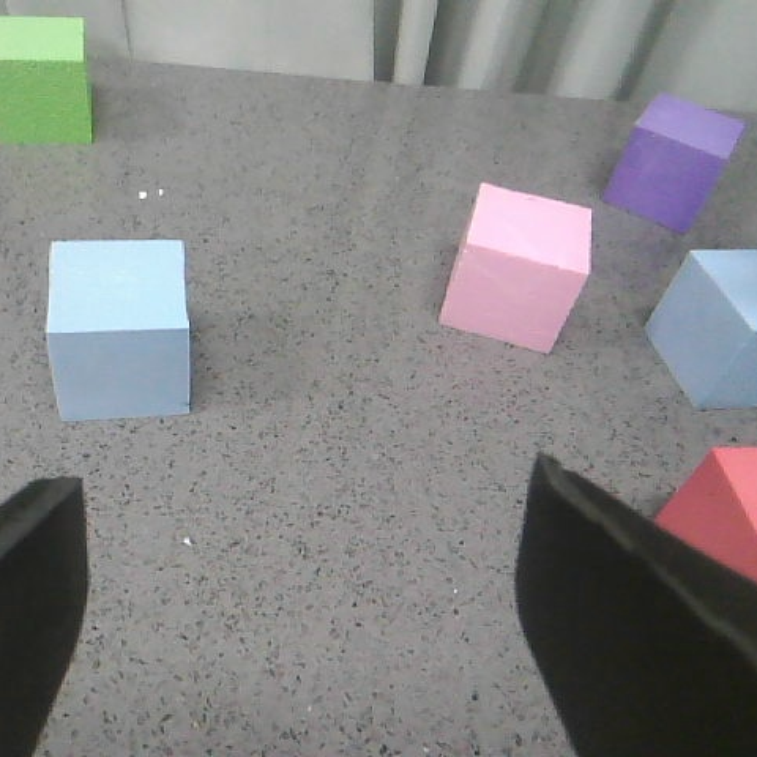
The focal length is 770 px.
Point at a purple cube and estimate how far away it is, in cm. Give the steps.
Position in the image: (674, 158)
Endpoints: (647, 217), (699, 105)
Size in the image = √((699 − 647)² + (217 − 105)²) = 123 px
Real size ≈ 8.1 cm
Distance = focal length × real size / size in the image = 770 × 8.1 / 123 = 50.7 cm
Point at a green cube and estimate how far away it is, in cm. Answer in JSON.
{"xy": [33, 55], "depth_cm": 48.1}
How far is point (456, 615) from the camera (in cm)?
31.6
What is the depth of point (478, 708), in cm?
29.1
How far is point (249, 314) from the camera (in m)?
0.427
